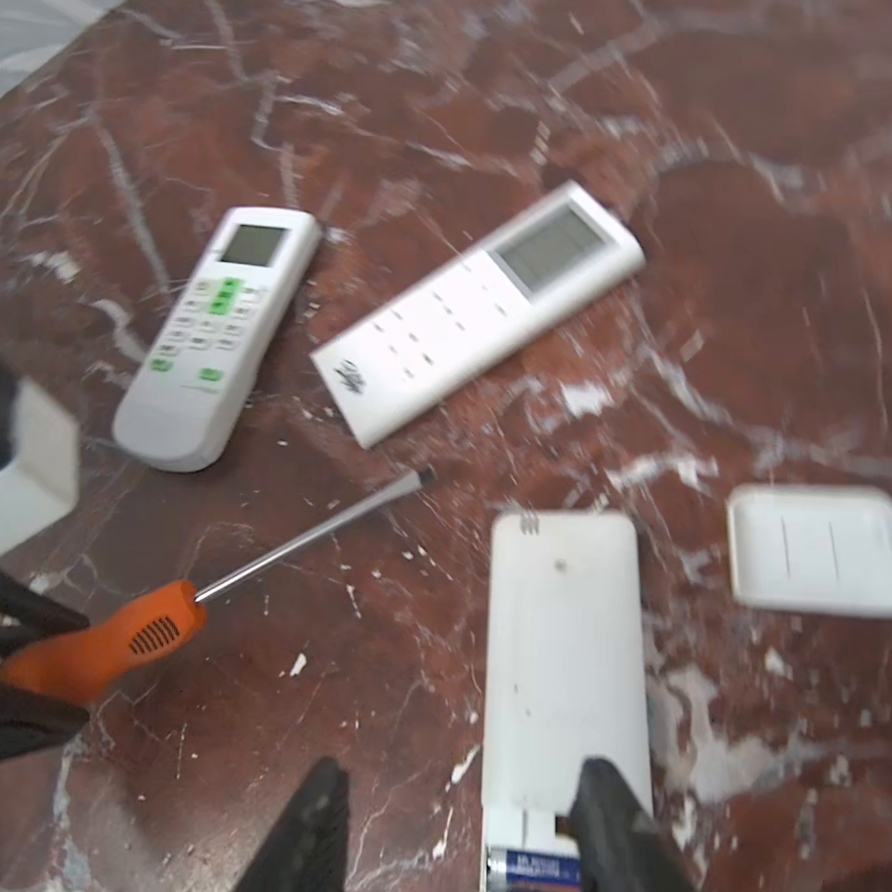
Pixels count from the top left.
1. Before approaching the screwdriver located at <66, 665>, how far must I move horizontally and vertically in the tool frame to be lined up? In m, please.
The in-plane displacement from the gripper axis to the screwdriver located at <66, 665> amounts to 0.131 m to the left and 0.078 m down.
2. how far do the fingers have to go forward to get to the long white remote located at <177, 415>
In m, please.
Approx. 0.208 m.
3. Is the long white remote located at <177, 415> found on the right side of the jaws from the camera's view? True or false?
false
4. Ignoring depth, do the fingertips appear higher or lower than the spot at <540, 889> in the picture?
The fingertips are higher in the picture.
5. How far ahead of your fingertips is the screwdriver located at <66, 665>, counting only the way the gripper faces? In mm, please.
It's 98 mm.
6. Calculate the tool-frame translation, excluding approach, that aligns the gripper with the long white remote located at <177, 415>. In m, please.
The gripper should go 0.128 m to the left and 0.041 m down.
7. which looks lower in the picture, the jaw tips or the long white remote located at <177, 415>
In the picture, the jaw tips appear lower than the long white remote located at <177, 415>.
